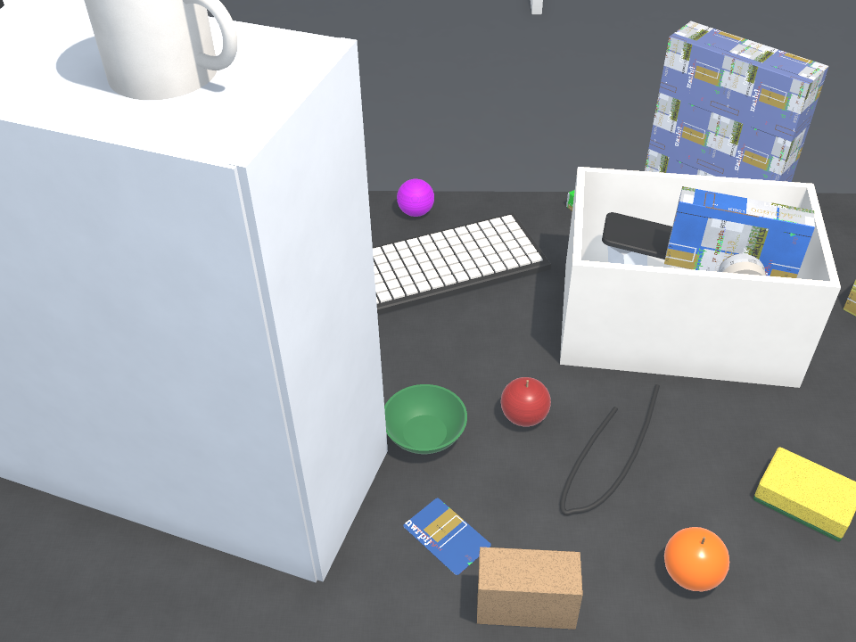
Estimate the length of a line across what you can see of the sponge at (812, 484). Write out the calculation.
Physical size ~ 6.8 cm
Edges: (796, 520), (822, 466)
Size in the image = sqrt((822 - 796)**2 + (520 - 466)**2) = 60 px
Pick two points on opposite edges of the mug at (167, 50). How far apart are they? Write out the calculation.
Physical size ~ 9.9 cm
Edges: (99, 50), (236, 50)
Size in the image = 236 - 99 = 137 px
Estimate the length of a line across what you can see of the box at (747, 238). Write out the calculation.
Physical size ~ 15.2 cm
Edges: (673, 225), (806, 249)
Size in the image = sqrt((806 - 673)**2 + (249 - 225)**2) = 135 px
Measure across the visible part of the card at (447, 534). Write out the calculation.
Physical size ~ 5.0 cm
Edges: (432, 552), (462, 519)
Size in the image = sqrt((462 - 432)**2 + (552 - 519)**2) = 45 px
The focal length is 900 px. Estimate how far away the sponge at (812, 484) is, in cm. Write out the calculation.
Distance = focal length * physical size / size in the image = 900 * 6.8 / 60 = 102.0 cm
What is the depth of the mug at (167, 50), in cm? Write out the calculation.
Distance = focal length * physical size / size in the image = 900 * 9.9 / 137 = 65.0 cm
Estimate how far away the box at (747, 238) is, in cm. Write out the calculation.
Distance = focal length * physical size / size in the image = 900 * 15.2 / 135 = 101.3 cm
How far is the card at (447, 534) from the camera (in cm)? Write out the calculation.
Distance = focal length * physical size / size in the image = 900 * 5.0 / 45 = 100.0 cm
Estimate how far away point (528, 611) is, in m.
0.892
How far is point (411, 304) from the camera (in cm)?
124.9
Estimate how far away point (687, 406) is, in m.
1.118
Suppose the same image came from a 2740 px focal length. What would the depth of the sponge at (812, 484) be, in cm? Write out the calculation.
Distance = focal length * physical size / size in the image = 2740 * 6.8 / 60 = 310.5 cm
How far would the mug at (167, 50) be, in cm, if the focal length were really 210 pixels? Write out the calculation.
Distance = focal length * physical size / size in the image = 210 * 9.9 / 137 = 15.2 cm
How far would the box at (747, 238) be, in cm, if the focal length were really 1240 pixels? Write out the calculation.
Distance = focal length * physical size / size in the image = 1240 * 15.2 / 135 = 139.6 cm
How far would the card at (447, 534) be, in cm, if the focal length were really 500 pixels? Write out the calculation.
Distance = focal length * physical size / size in the image = 500 * 5.0 / 45 = 55.6 cm
